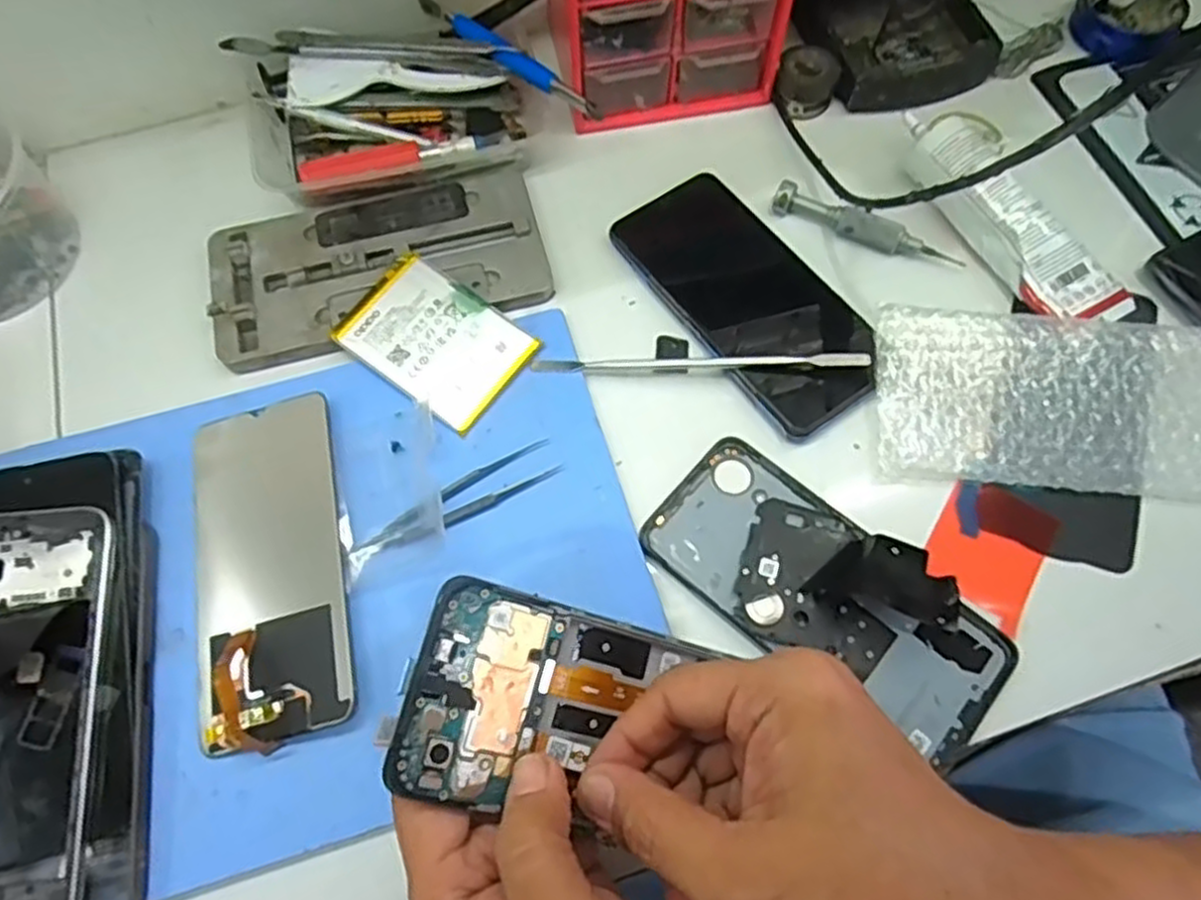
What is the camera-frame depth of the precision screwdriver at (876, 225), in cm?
41.6
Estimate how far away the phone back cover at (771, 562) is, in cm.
34.4
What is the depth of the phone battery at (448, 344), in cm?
38.9
